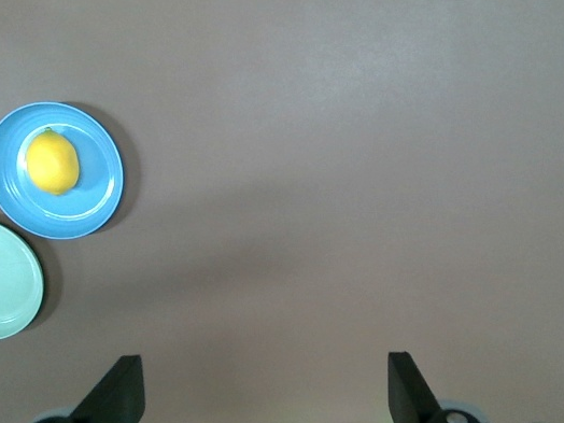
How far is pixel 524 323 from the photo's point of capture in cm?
64.4

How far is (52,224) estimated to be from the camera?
2.052 feet

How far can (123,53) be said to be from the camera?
58.5cm

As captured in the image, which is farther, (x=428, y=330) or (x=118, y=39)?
(x=428, y=330)

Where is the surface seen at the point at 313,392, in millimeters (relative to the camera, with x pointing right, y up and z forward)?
(52, -298, 685)

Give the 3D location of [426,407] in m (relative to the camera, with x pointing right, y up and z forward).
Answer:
(0.040, -0.054, 0.113)

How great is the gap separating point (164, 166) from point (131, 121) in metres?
0.08

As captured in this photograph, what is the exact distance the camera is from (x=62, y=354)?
0.69 meters

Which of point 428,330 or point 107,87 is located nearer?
point 107,87

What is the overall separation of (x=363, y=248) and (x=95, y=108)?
1.452ft

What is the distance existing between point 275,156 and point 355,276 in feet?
0.72

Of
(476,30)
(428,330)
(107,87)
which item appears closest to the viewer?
(476,30)

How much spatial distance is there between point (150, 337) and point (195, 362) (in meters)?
0.08

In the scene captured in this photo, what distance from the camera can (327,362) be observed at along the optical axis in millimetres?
673

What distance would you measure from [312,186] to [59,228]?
38.0 cm

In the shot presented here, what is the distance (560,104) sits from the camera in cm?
57.2

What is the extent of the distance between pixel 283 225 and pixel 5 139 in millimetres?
418

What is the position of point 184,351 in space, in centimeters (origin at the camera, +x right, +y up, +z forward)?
(-15.7, -22.6, 67.8)

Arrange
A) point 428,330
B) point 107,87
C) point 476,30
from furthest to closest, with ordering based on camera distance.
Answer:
point 428,330 > point 107,87 > point 476,30

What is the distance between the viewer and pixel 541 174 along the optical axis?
59.4 centimetres

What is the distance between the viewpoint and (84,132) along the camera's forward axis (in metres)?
0.60

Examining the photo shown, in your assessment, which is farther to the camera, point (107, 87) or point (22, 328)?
point (22, 328)

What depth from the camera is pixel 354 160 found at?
1.975 feet
